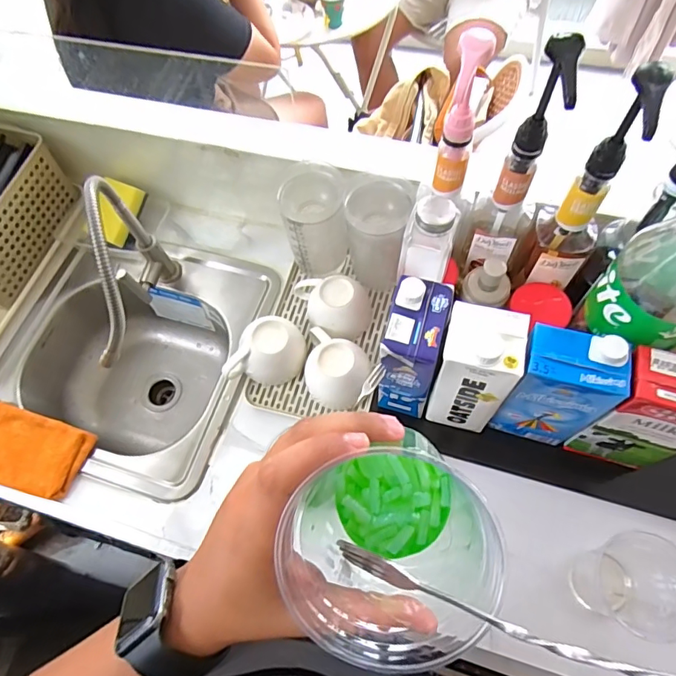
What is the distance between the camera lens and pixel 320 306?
0.670 m

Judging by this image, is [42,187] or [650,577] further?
[42,187]

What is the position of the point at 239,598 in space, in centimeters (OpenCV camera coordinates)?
(-4.9, 12.9, 24.0)

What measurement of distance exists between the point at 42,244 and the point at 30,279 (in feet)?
0.190

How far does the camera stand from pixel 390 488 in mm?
299

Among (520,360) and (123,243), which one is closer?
(520,360)

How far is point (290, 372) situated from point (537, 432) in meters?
0.322

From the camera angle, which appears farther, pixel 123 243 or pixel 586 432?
pixel 123 243

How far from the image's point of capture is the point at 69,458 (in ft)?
2.095

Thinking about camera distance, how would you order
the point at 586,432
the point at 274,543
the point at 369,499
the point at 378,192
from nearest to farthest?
the point at 274,543
the point at 369,499
the point at 586,432
the point at 378,192

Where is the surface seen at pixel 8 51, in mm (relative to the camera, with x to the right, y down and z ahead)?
(-729, -635, 1074)

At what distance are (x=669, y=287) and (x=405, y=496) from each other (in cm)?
42.1

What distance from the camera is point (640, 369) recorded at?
456mm

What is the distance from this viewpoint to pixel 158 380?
33.15 inches

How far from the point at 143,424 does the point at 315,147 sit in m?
0.811

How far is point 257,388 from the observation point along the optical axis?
67.4 cm

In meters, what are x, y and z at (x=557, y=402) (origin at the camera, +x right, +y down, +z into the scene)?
(0.231, 0.068, 0.509)

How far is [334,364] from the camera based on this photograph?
0.616 m

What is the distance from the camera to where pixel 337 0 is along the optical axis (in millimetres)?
1147

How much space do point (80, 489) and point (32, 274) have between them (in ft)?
1.160

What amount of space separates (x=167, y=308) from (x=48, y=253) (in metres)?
0.205

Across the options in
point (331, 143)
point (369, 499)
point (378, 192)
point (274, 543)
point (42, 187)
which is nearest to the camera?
point (274, 543)

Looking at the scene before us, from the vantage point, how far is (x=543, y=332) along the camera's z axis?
48.0 centimetres
